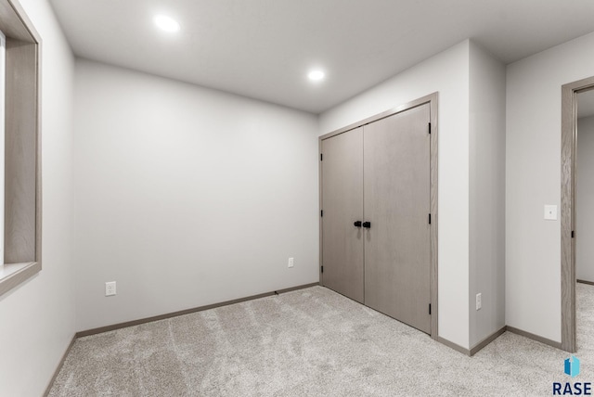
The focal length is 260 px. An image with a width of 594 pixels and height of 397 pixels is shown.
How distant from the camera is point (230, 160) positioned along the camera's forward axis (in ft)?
9.90

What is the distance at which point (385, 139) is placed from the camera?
268 cm

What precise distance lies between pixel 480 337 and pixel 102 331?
10.6ft

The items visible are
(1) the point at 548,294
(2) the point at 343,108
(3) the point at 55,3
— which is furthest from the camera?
(2) the point at 343,108

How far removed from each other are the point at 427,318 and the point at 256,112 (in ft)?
9.33

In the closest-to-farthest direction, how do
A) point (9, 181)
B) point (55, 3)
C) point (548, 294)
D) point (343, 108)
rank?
point (9, 181)
point (55, 3)
point (548, 294)
point (343, 108)

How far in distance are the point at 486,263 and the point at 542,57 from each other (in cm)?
179

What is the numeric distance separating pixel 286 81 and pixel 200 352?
8.63 feet

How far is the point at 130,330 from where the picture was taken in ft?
7.77

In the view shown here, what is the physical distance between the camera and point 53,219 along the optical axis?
5.68 ft

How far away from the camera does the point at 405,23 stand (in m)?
1.85

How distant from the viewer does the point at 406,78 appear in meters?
2.48

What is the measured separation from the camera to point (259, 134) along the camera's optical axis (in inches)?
127

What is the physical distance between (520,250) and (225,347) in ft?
8.73

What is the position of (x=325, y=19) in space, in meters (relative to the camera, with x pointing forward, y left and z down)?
(1.82, -0.20, -1.25)

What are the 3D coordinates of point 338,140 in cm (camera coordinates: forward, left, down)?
(337, -53, -75)

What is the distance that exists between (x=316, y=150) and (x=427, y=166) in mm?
1728

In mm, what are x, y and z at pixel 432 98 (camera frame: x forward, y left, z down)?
(2232, -1159, -856)

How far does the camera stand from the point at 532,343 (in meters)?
2.14

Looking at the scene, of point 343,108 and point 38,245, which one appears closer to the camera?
point 38,245

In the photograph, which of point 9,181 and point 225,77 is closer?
point 9,181

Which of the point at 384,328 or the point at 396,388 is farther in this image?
the point at 384,328

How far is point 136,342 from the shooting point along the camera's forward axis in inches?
85.4
